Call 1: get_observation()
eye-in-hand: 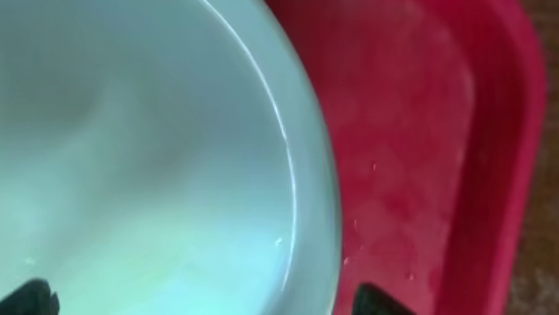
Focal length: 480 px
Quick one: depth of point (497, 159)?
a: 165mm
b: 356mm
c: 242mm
a: 165mm
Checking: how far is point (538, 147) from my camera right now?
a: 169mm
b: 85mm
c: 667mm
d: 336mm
a: 169mm
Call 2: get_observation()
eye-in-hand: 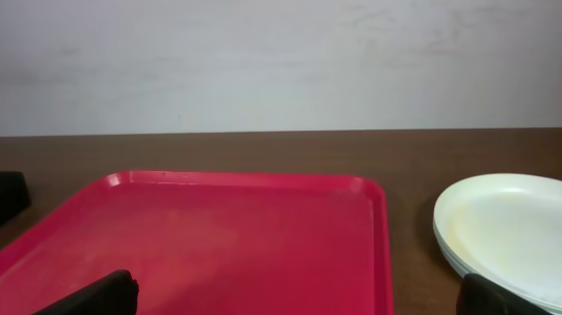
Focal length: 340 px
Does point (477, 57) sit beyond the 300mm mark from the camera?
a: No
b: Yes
b: Yes
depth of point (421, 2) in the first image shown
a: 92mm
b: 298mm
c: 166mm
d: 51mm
c: 166mm
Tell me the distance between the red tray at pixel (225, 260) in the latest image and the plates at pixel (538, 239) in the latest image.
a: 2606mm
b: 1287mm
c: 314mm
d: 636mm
c: 314mm
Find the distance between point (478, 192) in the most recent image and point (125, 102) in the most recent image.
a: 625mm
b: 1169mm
a: 625mm
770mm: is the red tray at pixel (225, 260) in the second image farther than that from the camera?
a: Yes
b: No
b: No
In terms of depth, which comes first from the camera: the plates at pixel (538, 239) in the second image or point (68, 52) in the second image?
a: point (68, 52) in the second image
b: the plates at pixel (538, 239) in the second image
b: the plates at pixel (538, 239) in the second image
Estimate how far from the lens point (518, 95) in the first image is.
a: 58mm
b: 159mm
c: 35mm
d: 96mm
b: 159mm
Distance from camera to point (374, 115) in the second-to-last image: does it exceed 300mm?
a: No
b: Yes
a: No
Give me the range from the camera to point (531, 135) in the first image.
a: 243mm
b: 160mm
b: 160mm
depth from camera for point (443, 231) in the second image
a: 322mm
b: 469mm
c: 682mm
a: 322mm
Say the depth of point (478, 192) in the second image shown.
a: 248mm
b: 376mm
b: 376mm
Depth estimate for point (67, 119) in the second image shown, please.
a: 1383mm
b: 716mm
b: 716mm
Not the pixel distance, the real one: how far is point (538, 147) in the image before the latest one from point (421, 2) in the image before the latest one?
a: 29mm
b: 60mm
b: 60mm
